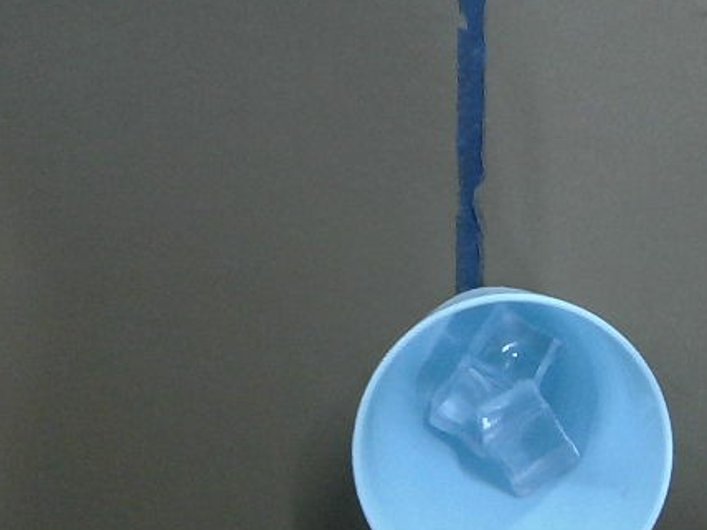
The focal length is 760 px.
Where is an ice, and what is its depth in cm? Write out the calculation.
Position in the image: (524, 440)
Endpoints: (495, 396), (548, 480)
Size in the image = sqrt((548 - 495)^2 + (480 - 396)^2) = 99 px
Actual size: about 3.2 cm
Distance from the camera = focal length * actual size / size in the image = 760 * 3.2 / 99 = 24.6 cm
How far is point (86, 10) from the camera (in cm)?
25.9
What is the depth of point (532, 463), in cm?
24.8
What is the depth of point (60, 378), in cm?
26.4
